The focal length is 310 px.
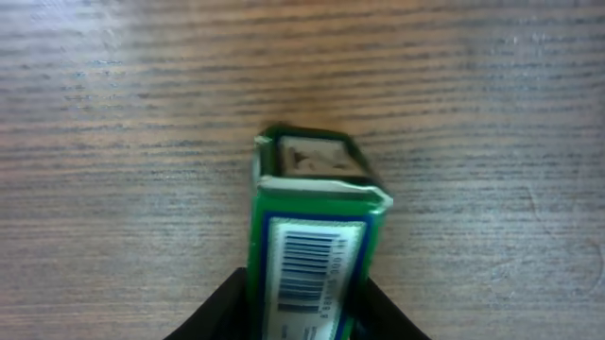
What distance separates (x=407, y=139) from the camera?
3.30 inches

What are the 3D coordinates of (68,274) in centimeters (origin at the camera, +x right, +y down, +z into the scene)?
(-8.2, 3.7, 10.7)

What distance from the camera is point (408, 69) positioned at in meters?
0.075

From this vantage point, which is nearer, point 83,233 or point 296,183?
point 296,183

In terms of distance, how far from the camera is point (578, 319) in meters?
0.117

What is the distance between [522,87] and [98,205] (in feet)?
0.408

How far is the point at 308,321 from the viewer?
73mm

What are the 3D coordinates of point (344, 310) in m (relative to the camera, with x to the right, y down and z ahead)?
(0.011, 0.033, 0.072)

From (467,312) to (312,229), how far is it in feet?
0.300

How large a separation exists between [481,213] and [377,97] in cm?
5.2

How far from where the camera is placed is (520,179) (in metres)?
0.089

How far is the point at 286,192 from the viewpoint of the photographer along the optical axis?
2.36 inches

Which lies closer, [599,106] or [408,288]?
[599,106]

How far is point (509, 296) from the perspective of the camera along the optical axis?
0.366 ft

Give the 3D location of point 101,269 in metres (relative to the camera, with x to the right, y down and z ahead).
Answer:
(-0.069, 0.035, 0.106)

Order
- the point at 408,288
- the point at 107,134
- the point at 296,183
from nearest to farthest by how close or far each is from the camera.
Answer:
the point at 296,183, the point at 107,134, the point at 408,288

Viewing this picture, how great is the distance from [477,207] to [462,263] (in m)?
0.024

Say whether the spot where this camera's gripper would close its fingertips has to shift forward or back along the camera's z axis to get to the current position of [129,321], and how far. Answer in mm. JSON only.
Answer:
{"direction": "forward", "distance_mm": 24}

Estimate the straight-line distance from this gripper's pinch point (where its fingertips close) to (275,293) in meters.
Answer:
0.027

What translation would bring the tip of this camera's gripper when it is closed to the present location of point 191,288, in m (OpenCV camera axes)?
(-0.039, 0.008, 0.016)

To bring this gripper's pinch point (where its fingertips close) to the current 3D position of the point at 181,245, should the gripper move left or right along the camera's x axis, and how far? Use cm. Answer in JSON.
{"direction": "left", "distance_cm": 3.9}

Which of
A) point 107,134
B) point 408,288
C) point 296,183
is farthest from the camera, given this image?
point 408,288

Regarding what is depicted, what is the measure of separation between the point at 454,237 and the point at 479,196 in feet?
0.053

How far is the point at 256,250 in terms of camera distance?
0.214 feet

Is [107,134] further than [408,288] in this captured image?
No

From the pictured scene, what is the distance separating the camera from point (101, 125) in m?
0.082

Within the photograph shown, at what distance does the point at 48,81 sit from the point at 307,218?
0.244 ft
